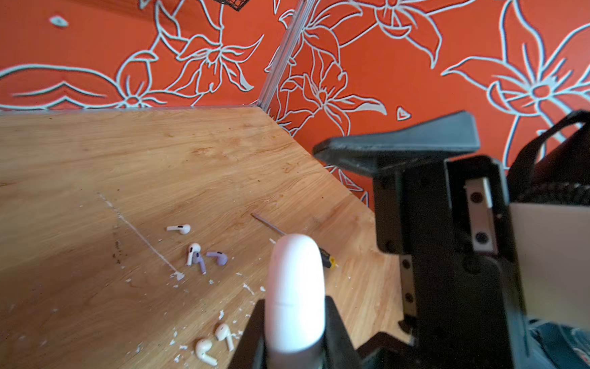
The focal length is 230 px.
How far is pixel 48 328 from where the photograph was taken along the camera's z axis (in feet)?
0.738

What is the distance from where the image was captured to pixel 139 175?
0.391 metres

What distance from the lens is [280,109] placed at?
88.2 cm

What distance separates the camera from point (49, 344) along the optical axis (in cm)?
21.8

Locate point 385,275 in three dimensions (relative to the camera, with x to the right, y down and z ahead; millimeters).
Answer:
(210, 197, 533)

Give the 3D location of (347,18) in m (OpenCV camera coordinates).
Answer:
(0.157, -0.469, 0.675)

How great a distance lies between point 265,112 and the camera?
0.828 meters

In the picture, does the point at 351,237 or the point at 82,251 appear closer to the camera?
the point at 82,251

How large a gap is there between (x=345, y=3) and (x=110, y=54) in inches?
24.52

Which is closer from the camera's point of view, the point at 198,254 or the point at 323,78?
the point at 198,254

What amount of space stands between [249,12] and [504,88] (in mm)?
666

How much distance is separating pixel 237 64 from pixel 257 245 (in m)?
0.534

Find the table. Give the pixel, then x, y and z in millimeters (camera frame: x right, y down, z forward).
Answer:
(68, 161), at (-353, -33, 346)

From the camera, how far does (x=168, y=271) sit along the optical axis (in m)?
0.313

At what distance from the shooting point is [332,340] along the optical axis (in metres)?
0.072

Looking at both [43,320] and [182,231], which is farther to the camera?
[182,231]

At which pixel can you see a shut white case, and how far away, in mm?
(294, 286), 72 mm

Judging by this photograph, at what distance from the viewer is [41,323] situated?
224 mm

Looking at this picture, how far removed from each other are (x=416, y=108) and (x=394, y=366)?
0.669 metres
